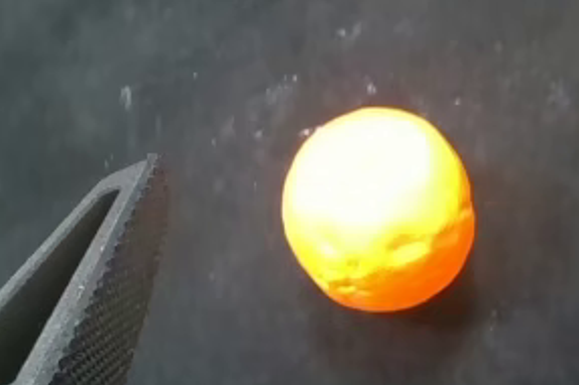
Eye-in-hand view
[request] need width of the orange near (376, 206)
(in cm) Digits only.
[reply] 6.7
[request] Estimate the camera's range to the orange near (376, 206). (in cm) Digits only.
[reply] 21.6
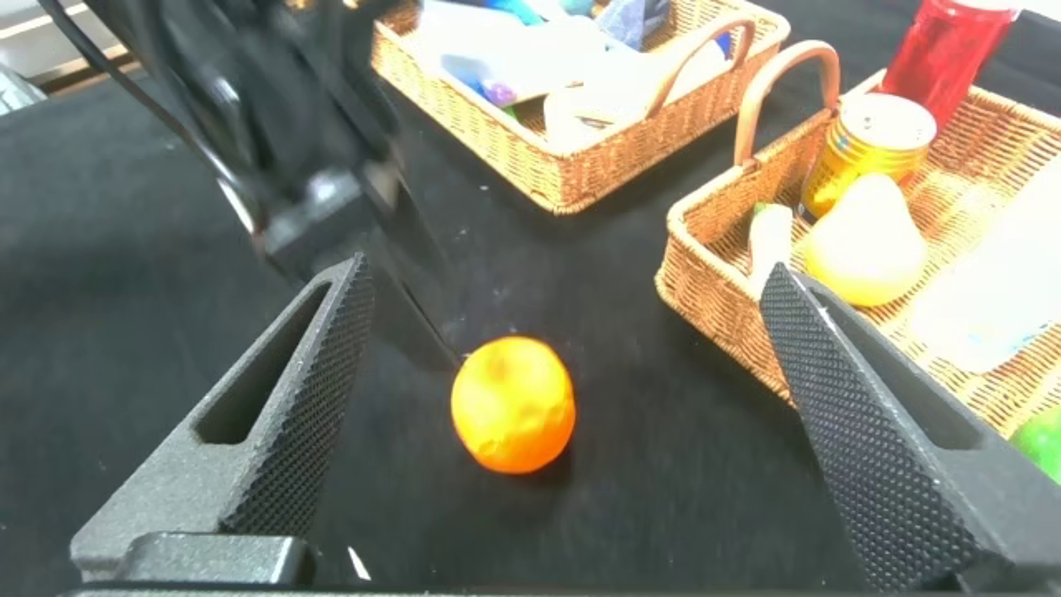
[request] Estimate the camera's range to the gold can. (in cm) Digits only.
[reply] 36.1
